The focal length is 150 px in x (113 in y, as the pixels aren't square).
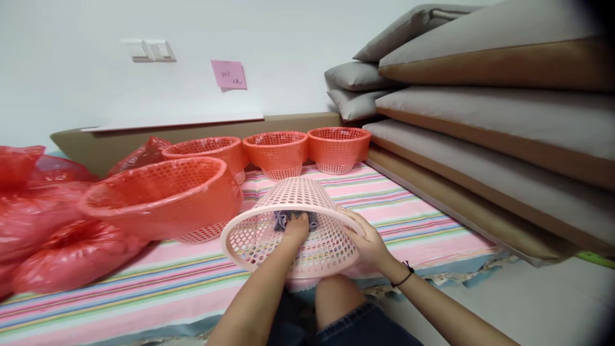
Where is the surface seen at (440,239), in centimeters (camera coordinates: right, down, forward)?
(41.3, 25.7, 45.8)

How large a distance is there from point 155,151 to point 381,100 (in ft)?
3.290

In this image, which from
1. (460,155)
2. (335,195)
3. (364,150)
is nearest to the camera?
(460,155)

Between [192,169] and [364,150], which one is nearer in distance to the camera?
[192,169]

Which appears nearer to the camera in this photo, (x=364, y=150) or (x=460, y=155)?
(x=460, y=155)

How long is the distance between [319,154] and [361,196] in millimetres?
316

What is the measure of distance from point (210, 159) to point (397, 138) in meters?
0.707

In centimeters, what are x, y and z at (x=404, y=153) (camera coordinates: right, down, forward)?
(40.7, -10.9, 60.4)

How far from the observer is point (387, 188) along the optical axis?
27.50 inches

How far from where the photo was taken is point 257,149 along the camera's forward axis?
0.623 m

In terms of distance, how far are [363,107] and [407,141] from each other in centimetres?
31.5

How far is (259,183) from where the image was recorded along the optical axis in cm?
80.1

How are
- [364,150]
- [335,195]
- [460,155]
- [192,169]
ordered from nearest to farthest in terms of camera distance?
1. [460,155]
2. [192,169]
3. [335,195]
4. [364,150]

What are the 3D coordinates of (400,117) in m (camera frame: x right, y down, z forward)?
(0.377, -0.285, 0.585)

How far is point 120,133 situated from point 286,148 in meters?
1.087

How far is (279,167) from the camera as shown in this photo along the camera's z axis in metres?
0.708

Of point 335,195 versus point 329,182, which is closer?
point 335,195

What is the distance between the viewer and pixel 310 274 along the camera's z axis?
38.0cm

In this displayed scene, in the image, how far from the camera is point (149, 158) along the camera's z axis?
0.691 meters

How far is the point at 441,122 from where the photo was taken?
0.430 metres

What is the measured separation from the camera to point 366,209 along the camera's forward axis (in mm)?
567

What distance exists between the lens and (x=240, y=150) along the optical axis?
657mm

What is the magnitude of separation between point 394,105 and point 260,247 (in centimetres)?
76.9
